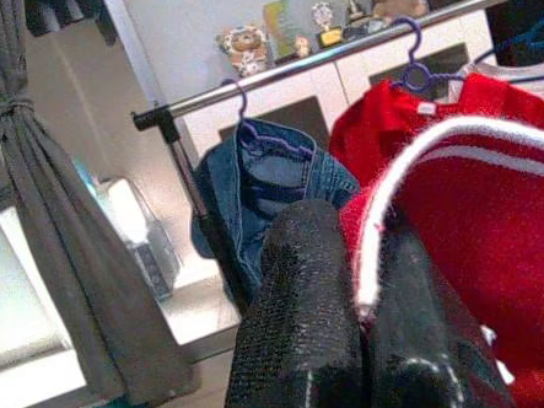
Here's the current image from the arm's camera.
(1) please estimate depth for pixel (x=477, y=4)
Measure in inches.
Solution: Around 24.7 in
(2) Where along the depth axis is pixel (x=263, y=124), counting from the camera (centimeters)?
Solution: Around 67.4 cm
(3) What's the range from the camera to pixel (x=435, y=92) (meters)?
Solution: Around 0.694 m
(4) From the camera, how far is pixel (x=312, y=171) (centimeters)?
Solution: Around 63.3 cm
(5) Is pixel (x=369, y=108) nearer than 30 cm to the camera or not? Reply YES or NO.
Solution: NO
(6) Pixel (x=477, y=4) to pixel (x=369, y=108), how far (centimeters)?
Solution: Around 19.9 cm
